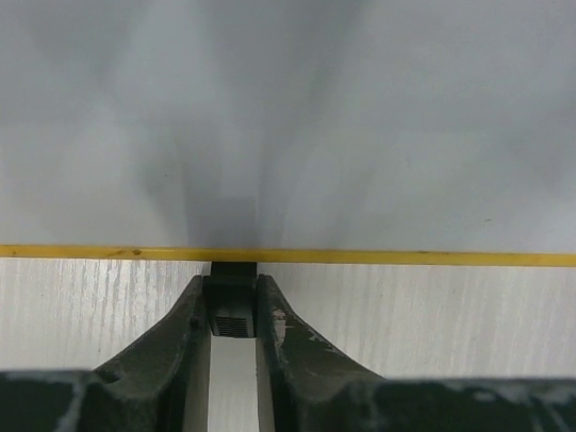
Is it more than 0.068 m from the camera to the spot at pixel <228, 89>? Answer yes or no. yes
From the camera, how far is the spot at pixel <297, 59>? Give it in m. 0.145
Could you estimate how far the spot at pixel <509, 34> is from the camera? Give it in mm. 147
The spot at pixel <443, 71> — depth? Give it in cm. 14.9
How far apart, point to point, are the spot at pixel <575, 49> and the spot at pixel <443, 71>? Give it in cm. 4.0
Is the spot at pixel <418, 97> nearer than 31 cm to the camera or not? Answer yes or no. yes
